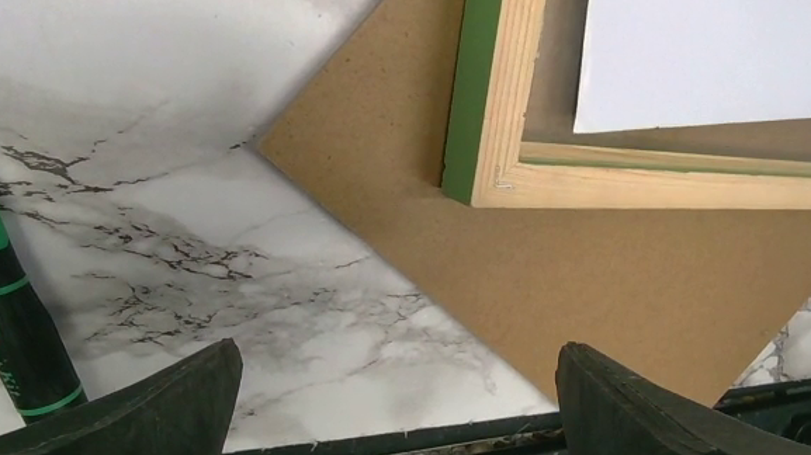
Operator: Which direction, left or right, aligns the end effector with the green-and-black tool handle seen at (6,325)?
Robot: Left
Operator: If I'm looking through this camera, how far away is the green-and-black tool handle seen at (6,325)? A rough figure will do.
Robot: 6 in
